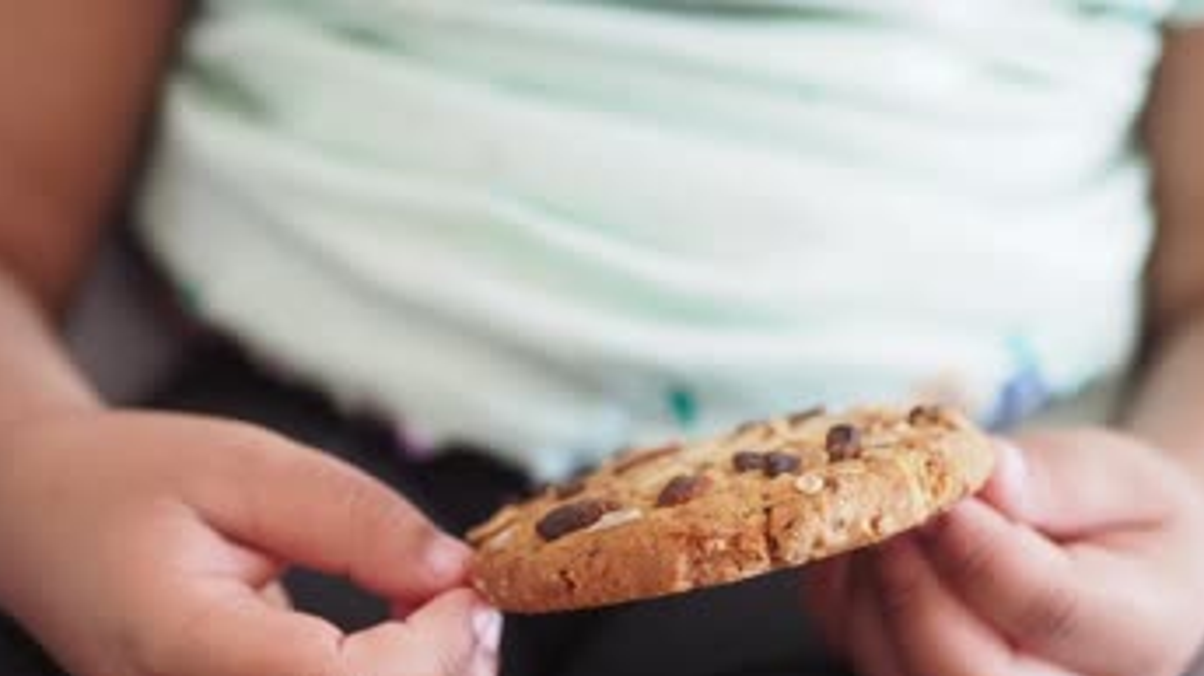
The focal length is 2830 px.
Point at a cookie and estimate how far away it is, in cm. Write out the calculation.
Location: (729, 506)
Edge pixels: (477, 569), (988, 443)
Apparent size = sqrt((988 - 477)**2 + (569 - 443)**2) = 526 px
True size ~ 7.8 cm
Distance from the camera = focal length * true size / apparent size = 2830 * 7.8 / 526 = 42.0 cm
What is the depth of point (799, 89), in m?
0.533
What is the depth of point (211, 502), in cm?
46.1
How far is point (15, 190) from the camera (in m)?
0.566
